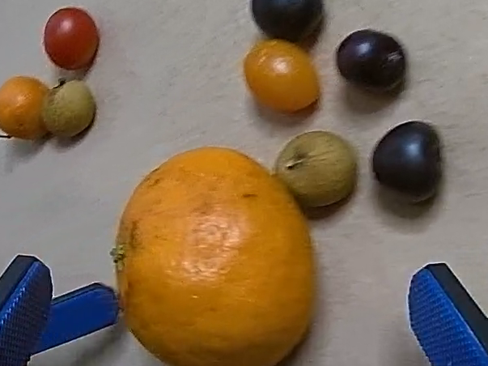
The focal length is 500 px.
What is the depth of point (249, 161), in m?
0.151
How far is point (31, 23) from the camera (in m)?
0.304
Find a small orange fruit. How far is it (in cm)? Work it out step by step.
Position in the image: (282, 82)
Edge pixels: (266, 40), (295, 112)
Apparent size = √((295 - 266)² + (112 - 40)²) = 78 px
Actual size ≈ 2.7 cm
Distance = focal length · actual size / apparent size = 500 · 2.7 / 78 = 17.3 cm
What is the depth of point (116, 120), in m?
0.240
